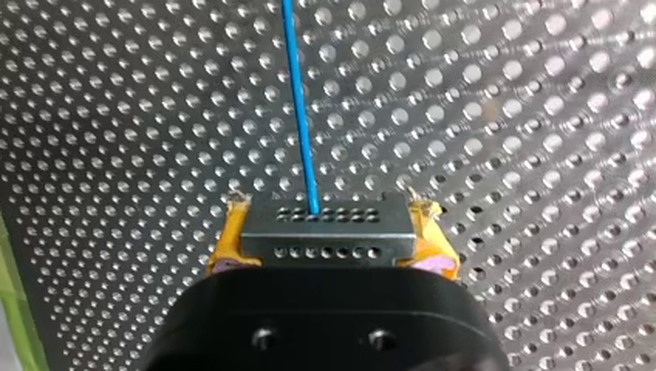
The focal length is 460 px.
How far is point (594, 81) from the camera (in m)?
0.233
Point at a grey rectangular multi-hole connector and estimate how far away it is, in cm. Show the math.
Location: (361, 231)
Endpoints: (243, 229), (412, 229)
Size in the image = 412 - 243 = 169 px
Physical size ≈ 4.0 cm
Depth = focal length · physical size / size in the image = 460 · 4.0 / 169 = 10.9 cm
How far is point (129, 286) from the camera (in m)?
0.401
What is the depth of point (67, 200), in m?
0.392
